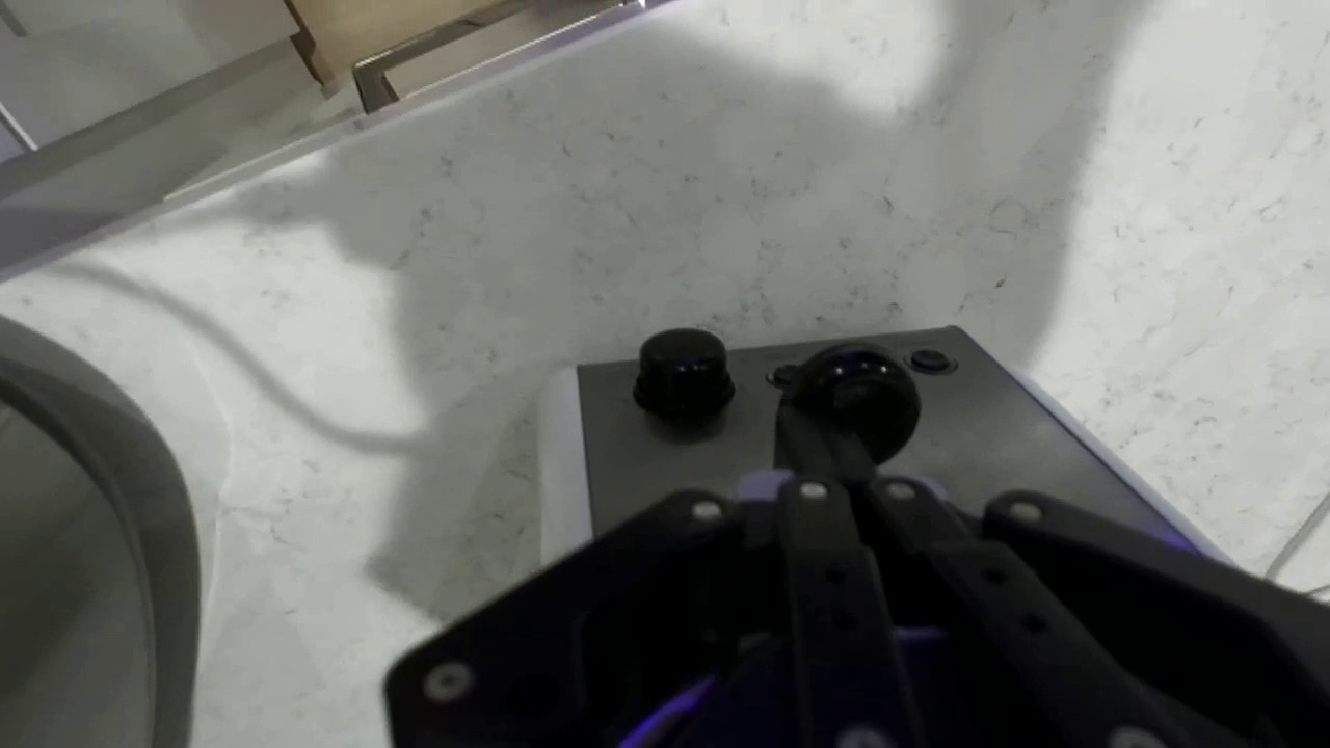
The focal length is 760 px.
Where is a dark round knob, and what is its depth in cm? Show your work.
Location: (686, 385)
Edges: (684, 329), (684, 419)
Apparent span = 419 - 329 = 90 px
Real span ≈ 2.6 cm
Distance from the camera = focal length · real span / apparent span = 760 · 2.6 / 90 = 22.0 cm
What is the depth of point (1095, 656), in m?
0.081
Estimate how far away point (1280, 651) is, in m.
0.091
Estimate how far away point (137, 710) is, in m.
0.242
